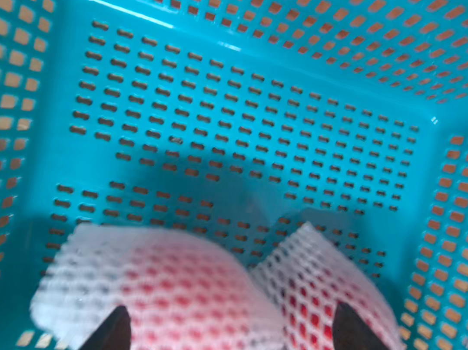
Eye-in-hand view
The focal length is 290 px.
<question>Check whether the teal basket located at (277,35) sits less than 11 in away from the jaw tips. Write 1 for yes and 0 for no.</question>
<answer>1</answer>
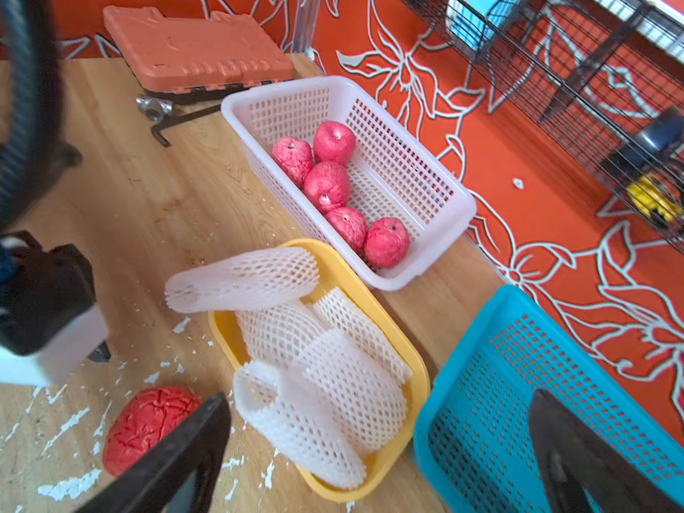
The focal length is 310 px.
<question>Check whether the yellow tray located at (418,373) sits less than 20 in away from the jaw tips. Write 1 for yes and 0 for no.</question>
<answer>1</answer>
